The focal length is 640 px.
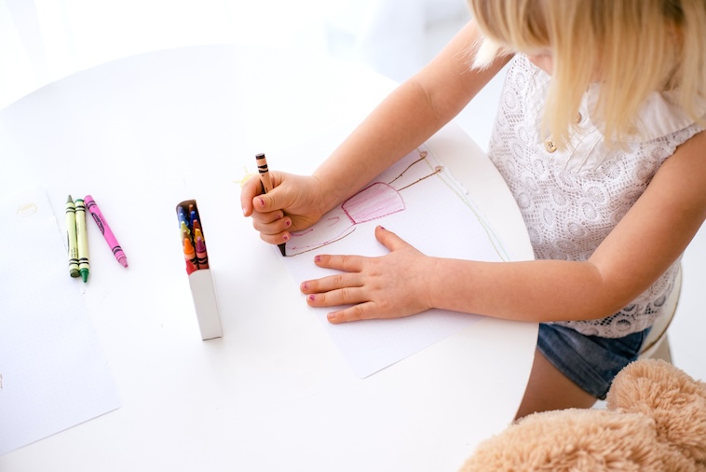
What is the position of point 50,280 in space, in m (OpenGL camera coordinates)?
(-0.31, -0.04, -0.65)

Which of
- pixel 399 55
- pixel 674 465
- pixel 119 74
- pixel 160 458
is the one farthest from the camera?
pixel 399 55

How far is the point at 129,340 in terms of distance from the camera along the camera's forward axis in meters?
0.61

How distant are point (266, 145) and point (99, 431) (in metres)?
0.36

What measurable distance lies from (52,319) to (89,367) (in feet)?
0.22

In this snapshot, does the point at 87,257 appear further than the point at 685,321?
No

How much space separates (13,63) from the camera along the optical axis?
1150mm

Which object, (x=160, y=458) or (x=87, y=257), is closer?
(x=160, y=458)

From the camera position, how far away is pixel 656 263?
0.62m

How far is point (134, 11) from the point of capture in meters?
1.25

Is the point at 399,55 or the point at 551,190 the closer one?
the point at 551,190

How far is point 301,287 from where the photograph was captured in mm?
643

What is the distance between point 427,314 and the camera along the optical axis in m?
0.63

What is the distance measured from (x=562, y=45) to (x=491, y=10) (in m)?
0.07

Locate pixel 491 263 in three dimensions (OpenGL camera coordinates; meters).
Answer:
(0.14, -0.03, -0.65)

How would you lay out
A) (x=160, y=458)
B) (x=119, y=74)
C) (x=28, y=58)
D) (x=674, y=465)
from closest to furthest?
(x=674, y=465), (x=160, y=458), (x=119, y=74), (x=28, y=58)

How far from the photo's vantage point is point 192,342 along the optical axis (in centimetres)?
61

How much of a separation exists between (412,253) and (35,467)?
39 cm

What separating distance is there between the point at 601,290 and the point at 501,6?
0.29 m

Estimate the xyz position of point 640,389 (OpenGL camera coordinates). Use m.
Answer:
(0.24, -0.13, -0.54)

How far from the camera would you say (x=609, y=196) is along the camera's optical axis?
70 cm

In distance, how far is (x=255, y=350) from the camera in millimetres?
606

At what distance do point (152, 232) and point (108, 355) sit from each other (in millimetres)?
142
